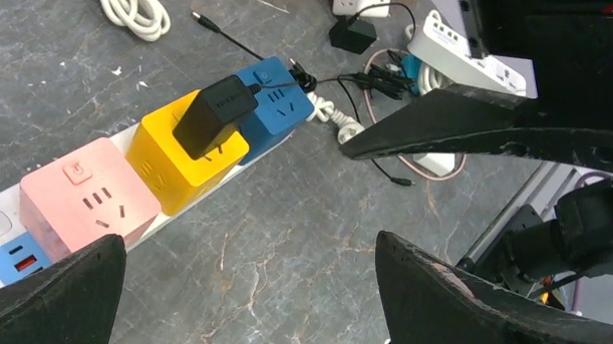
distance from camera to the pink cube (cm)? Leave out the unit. 24.6
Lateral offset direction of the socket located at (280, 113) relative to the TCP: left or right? right
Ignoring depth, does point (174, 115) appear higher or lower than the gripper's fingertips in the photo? higher
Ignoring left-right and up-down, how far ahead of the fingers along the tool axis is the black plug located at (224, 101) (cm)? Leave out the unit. 12.3
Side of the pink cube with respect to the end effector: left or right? left
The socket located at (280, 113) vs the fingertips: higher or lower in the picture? higher
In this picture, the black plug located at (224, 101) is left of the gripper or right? left
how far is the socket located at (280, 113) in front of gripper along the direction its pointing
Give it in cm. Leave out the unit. 18.4
